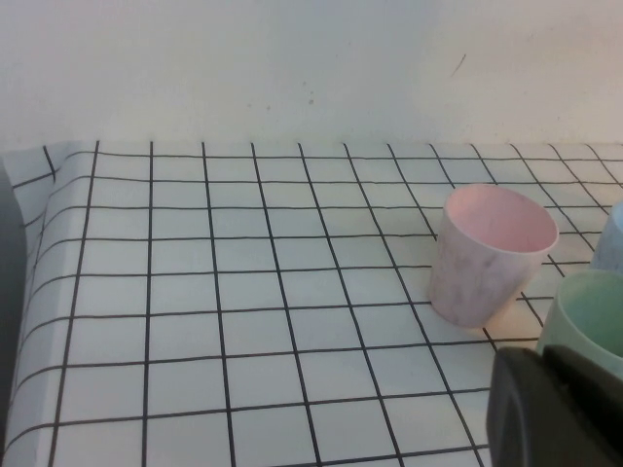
1. At what distance from the camera does the green cup at 589,311 appear? Use a full sentence.
In camera coordinates, the green cup at 589,311 has a depth of 14.6 inches.
2. At what distance from the camera does the spot at 561,402 appear? Use a full sentence.
In camera coordinates, the spot at 561,402 has a depth of 3.4 inches.
3. At what distance from the camera does the spot at 126,71 appear? Use a full sentence.
In camera coordinates, the spot at 126,71 has a depth of 18.4 inches.
